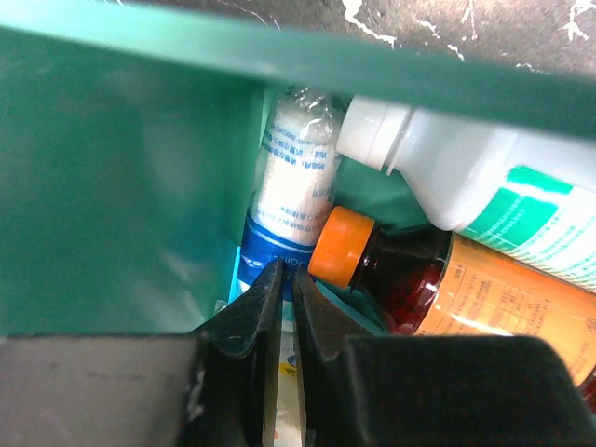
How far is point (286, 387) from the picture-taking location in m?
0.14

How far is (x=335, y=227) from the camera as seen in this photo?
0.409 ft

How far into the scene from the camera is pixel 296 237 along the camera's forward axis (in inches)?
5.21

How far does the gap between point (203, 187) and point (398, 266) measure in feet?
0.23

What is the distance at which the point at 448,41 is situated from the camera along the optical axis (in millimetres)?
121

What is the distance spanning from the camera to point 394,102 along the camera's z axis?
0.324 feet

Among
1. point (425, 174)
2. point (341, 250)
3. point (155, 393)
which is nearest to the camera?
point (155, 393)

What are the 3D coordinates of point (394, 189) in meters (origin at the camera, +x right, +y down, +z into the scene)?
(0.038, -0.014, 0.136)

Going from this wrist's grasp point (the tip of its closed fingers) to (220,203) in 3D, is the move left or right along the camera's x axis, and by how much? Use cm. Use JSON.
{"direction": "left", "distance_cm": 2.5}

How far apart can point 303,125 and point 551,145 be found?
0.218ft

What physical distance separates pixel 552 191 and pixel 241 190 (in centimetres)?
10.5

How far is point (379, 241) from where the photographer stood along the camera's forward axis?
4.84 inches

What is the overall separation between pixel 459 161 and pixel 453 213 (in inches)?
0.61

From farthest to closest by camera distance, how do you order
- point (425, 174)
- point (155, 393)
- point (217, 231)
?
point (217, 231), point (425, 174), point (155, 393)

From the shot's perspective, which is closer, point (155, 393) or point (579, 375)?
point (155, 393)

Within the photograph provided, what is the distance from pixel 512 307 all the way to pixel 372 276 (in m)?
0.04

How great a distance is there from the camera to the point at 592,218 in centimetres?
8.6

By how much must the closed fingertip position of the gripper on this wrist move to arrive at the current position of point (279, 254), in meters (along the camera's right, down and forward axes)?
(-0.002, -0.008, -0.013)

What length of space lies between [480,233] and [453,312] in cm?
2.6

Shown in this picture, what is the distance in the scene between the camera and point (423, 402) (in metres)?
0.03

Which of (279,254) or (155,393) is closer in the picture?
(155,393)

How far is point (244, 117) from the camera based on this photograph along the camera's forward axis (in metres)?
0.13

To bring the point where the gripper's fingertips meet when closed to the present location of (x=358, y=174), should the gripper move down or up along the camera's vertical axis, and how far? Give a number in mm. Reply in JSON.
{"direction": "up", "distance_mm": 38}

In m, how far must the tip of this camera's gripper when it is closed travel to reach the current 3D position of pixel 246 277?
0.02

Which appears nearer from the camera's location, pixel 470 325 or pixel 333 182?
pixel 470 325

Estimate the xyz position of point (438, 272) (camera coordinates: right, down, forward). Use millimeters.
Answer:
(45, 14, 111)

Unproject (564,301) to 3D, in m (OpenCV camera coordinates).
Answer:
(0.080, 0.022, 0.106)
